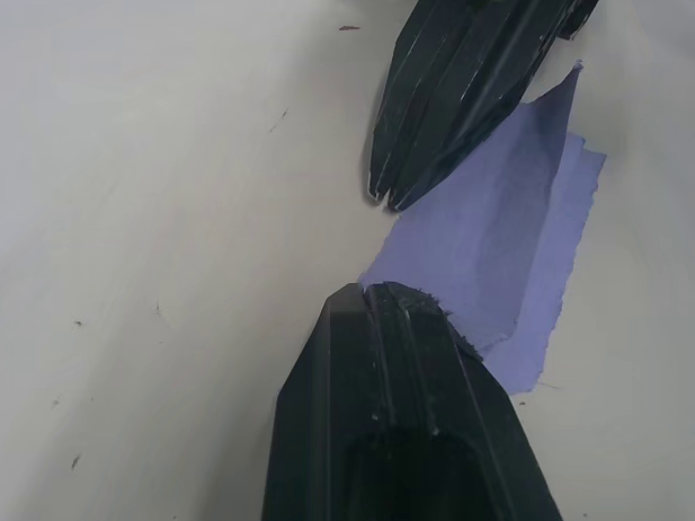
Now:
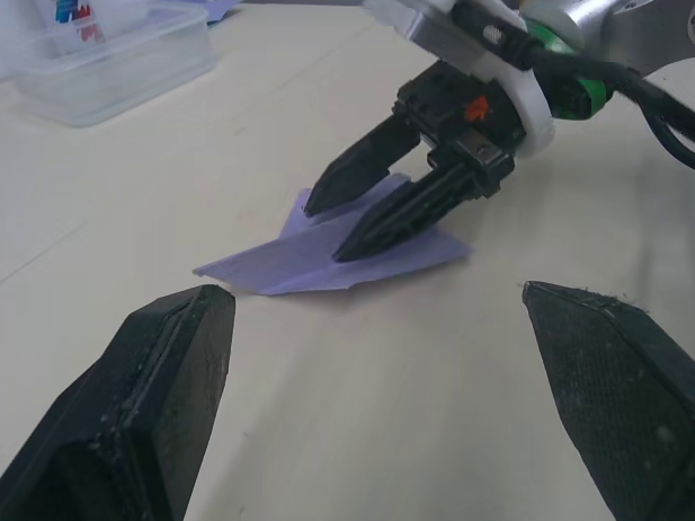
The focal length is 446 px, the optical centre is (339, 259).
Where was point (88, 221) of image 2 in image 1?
out of view
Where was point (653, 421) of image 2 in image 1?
on the gripper
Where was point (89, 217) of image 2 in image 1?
out of view
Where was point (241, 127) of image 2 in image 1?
out of view
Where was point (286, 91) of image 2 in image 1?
out of view
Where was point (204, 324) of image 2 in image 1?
on the gripper
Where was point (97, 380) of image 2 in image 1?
on the gripper
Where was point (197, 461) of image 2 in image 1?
on the gripper
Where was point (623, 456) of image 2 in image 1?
on the gripper
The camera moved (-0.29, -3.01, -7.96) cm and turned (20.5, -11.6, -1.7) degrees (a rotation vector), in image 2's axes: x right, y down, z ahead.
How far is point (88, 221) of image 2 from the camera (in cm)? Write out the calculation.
Same point in image 1: out of view, so can't triangulate
Depth by eye ≈ 32.7 cm
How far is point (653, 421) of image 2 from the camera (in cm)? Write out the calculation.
Same point in image 1: it moves with the camera, so can't triangulate
Depth by eye ≈ 6.1 cm
